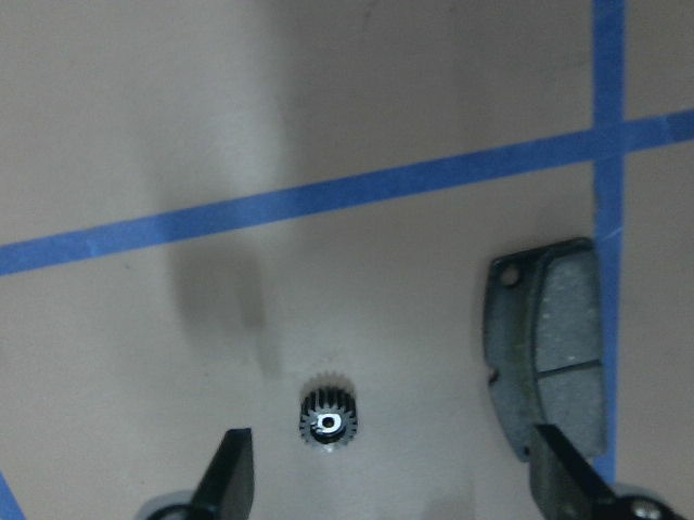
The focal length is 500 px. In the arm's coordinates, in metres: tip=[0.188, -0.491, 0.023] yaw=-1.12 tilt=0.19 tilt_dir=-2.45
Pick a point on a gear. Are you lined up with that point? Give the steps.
Gear: pixel (329, 408)
Spot straight below the gripper: (378, 387)
Offset right in the image ~ -0.018 m
Offset up in the image ~ -0.003 m
Image right, in the arm's axes = (cos(yaw), sin(yaw)) = (cos(-1.12), sin(-1.12)) = (0.436, -0.900)
Image up, in the arm's axes = (-sin(yaw), cos(yaw)) = (0.900, 0.436)
Move = offset right * image right + offset up * image up = -0.018 * (0.436, -0.900) + (-0.003) * (0.900, 0.436) = (-0.011, 0.015) m
Target = tip + move = (0.188, -0.491) + (-0.011, 0.015) = (0.177, -0.476) m
Distance to move = sqrt((-0.011)**2 + 0.015**2) = 0.019 m
Lined up (within 0.02 m)? 0.019 < 0.02, so yes
